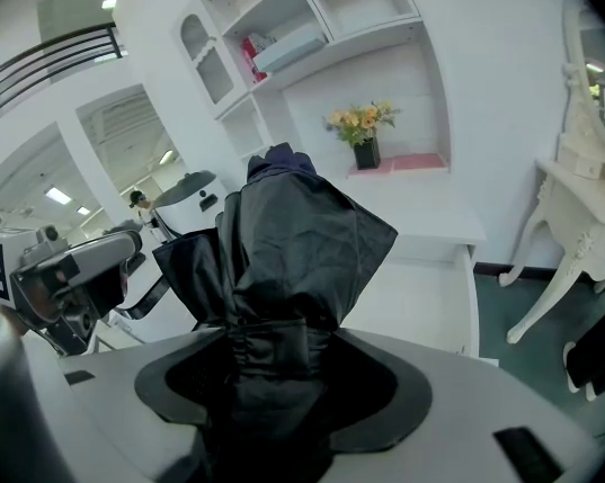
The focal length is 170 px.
Estimate the distance between the camera and the spot at pixel (336,304).
94 millimetres from the camera.
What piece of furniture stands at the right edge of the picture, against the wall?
It is a white ornate table with curved legs.
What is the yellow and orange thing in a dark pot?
A bunch of flowers
Which is further into the scene, the spot at pixel (160,227) or the spot at (423,294)?
That's the spot at pixel (160,227).
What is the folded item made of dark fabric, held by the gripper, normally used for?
It is normally used for keeping rain off a person.
